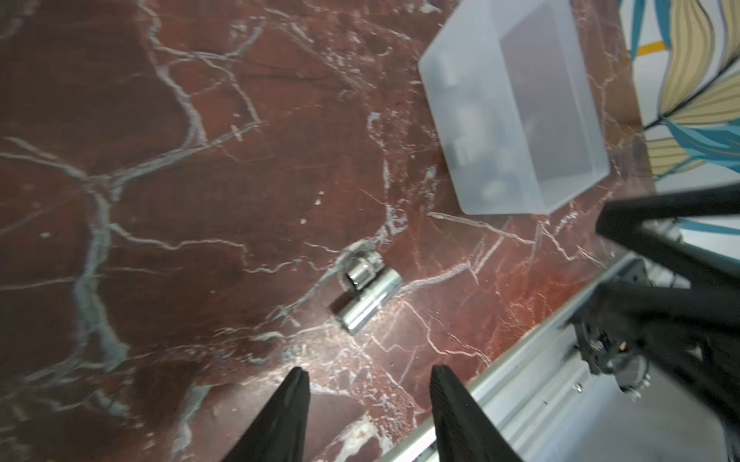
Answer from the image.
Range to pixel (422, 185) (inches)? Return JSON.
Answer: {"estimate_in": 8.4}
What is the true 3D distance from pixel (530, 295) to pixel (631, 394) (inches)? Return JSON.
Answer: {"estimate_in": 9.3}
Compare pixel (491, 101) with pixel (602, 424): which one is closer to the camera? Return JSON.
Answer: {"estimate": "pixel (491, 101)"}
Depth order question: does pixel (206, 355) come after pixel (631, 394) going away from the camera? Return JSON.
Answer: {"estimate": false}
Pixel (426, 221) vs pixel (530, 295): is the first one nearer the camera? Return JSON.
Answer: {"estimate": true}
